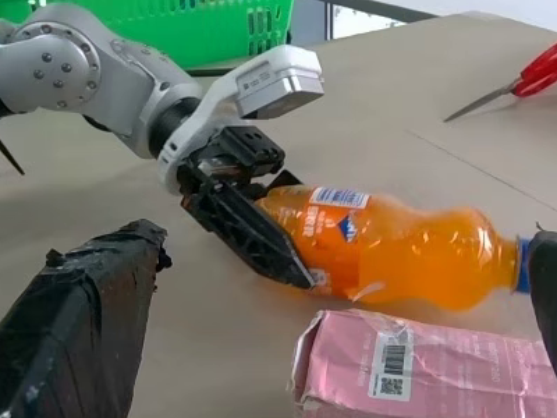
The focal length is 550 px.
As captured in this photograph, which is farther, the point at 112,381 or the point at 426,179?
the point at 426,179

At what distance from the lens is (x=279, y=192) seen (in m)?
0.302

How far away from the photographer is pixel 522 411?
0.186 meters

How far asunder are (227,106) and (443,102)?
302 millimetres

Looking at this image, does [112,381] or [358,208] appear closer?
[112,381]

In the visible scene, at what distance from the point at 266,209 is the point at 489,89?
374 mm

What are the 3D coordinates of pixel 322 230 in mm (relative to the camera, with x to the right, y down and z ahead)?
(22, 11, 274)

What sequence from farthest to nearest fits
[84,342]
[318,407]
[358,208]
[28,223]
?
[28,223] > [358,208] > [318,407] > [84,342]

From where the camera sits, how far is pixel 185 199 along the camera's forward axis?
30.9cm

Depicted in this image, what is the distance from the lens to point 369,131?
1.616 ft

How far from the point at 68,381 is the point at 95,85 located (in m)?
0.292

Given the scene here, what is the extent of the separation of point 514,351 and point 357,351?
6.0 centimetres

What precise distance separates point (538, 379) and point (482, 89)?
428 mm

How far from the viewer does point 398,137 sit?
18.97 inches

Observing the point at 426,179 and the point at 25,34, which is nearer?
the point at 25,34

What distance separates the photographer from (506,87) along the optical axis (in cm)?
53.2

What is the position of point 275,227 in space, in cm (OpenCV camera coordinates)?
(-0.2, 0.9, 27.7)

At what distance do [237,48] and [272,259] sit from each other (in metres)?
0.460

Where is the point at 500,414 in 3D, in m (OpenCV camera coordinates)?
(0.076, 0.070, 0.185)

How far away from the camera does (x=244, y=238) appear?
0.286 meters

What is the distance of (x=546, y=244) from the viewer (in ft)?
0.311

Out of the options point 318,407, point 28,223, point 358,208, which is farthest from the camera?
point 28,223

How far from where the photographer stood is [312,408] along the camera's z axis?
0.195 meters
